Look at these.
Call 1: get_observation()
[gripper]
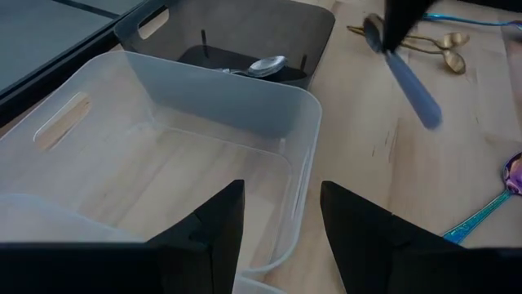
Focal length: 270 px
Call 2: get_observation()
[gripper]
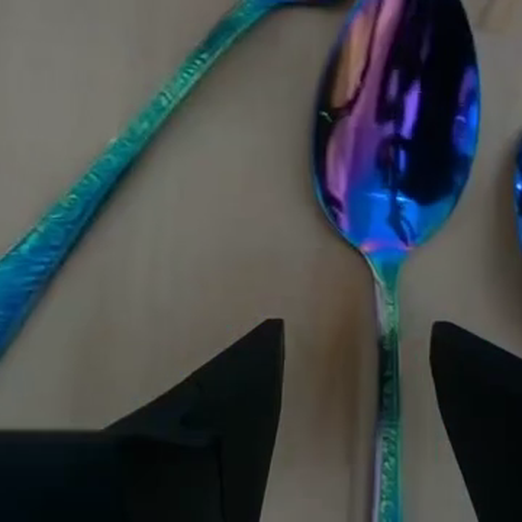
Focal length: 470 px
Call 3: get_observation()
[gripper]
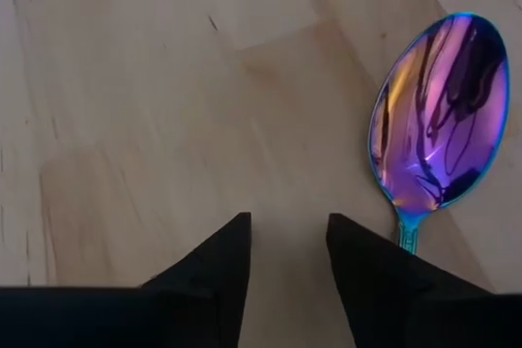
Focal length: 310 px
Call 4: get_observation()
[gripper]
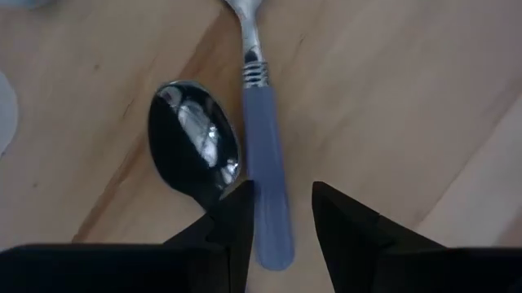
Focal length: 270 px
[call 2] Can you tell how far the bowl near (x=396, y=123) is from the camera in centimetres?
11.4 cm
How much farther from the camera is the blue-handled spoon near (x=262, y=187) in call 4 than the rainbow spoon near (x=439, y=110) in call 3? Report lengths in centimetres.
2.2 cm
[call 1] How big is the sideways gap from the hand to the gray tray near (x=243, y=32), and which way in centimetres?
left 3.6 cm
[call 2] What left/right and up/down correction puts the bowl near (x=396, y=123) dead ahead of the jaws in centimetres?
right 0.8 cm and up 4.9 cm
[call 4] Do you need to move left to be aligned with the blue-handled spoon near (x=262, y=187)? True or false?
true
